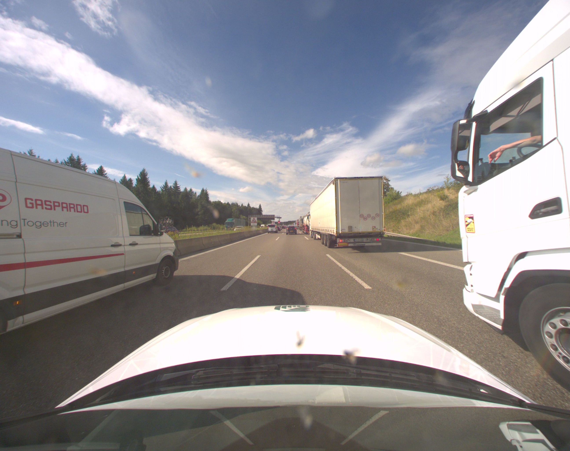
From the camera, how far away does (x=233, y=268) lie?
778 cm

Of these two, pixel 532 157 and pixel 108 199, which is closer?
pixel 532 157

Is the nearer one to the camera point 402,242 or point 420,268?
point 420,268

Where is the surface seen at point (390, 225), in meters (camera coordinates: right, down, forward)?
(14.75, 0.23, 31.03)

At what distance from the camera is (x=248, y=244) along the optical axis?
60.1 feet

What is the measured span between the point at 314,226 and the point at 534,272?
19.1m

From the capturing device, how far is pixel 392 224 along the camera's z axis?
30.5 metres

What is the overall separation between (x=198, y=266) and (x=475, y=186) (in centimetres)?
853

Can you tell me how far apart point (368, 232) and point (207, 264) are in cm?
796

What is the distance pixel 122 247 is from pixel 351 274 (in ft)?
19.0

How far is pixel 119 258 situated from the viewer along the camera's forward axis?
4.13m

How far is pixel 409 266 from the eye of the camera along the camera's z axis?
7.61m

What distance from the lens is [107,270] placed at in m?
3.87

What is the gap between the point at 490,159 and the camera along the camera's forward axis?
2.51 meters

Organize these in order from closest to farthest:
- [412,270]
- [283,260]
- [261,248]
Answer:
[412,270], [283,260], [261,248]

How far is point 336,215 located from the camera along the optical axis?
11.3 m

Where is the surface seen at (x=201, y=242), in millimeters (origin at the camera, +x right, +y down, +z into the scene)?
(-6435, 1307, 15785)

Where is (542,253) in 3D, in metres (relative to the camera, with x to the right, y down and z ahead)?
(2.50, 0.29, 2.10)

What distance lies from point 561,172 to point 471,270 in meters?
1.48

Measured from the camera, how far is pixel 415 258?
906 cm

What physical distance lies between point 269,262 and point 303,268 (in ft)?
6.61

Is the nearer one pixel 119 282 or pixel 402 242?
pixel 119 282

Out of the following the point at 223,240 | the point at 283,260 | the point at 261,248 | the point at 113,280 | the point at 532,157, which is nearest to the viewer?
the point at 532,157
